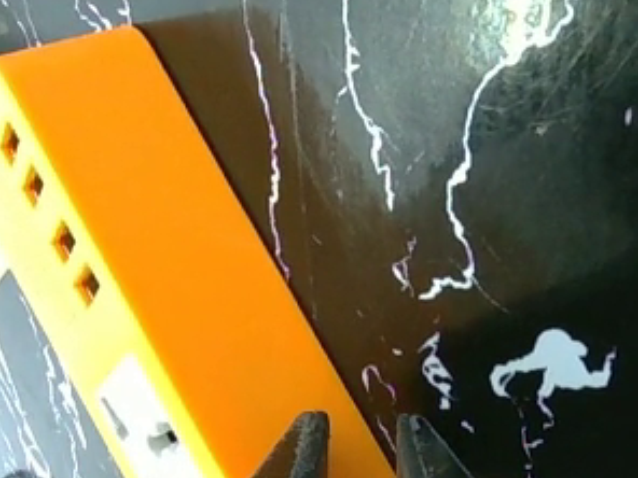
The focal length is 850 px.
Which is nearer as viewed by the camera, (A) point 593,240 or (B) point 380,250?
(A) point 593,240

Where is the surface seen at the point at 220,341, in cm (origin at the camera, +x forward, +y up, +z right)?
(15.2, -1.9, -1.7)

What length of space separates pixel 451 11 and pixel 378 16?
1.4cm

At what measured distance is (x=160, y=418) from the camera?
0.500ft

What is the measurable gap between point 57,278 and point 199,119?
42 millimetres

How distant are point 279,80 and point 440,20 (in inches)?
1.52

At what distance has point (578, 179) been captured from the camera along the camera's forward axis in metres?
0.105

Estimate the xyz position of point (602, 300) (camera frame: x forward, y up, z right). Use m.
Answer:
(0.108, -0.008, 0.037)

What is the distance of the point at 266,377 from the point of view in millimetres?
152

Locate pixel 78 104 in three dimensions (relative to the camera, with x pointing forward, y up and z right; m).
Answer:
(0.161, 0.024, -0.044)

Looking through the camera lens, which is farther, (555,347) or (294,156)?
(294,156)

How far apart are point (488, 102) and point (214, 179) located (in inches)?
2.68

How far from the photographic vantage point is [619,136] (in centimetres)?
9.9

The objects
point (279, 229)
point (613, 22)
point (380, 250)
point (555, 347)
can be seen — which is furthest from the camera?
point (279, 229)

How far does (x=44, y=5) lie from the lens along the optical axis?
0.205 metres

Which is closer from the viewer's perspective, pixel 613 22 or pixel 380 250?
pixel 613 22

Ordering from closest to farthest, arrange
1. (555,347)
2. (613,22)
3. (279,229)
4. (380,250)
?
(613,22), (555,347), (380,250), (279,229)

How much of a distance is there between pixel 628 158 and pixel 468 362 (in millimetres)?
46

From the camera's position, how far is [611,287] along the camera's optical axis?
0.348 feet

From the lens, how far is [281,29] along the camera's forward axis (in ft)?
0.463

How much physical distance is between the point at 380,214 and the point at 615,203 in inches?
1.72

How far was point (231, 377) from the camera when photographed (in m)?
0.150

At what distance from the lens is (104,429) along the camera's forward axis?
17.5 cm
